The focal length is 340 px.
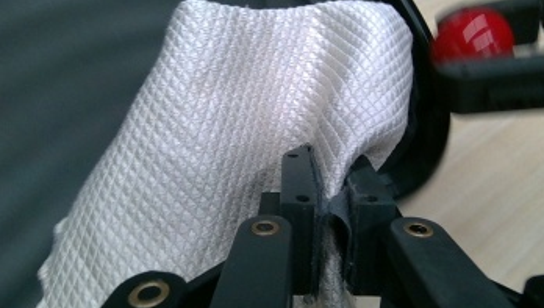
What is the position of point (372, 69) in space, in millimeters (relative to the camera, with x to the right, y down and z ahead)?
(36, -30, 119)

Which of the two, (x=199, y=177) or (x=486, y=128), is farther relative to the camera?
(x=486, y=128)

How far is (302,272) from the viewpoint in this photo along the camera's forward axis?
3.17 inches

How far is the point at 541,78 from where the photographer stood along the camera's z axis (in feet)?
0.36

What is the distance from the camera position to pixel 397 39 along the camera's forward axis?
0.13 m

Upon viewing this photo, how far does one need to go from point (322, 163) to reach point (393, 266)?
0.131 ft

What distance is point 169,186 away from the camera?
0.476 ft

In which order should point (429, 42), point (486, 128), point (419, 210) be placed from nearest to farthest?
1. point (429, 42)
2. point (419, 210)
3. point (486, 128)

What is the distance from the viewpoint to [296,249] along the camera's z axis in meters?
0.08

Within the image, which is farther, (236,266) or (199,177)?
(199,177)

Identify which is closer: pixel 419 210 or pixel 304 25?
pixel 304 25

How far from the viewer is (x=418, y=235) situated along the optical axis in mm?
69

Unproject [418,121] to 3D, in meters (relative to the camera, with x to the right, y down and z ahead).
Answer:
(0.069, -0.015, 0.155)

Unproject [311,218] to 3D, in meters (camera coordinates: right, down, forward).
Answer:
(0.010, 0.015, 0.080)

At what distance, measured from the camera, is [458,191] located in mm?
257

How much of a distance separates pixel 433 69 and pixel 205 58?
0.10 metres

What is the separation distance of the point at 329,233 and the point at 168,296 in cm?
4.3

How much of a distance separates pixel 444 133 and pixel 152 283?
0.457ft

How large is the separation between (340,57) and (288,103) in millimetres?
28

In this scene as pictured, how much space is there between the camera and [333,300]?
0.08 meters

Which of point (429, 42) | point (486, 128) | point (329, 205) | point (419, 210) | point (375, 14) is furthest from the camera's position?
point (486, 128)

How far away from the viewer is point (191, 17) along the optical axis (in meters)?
0.17
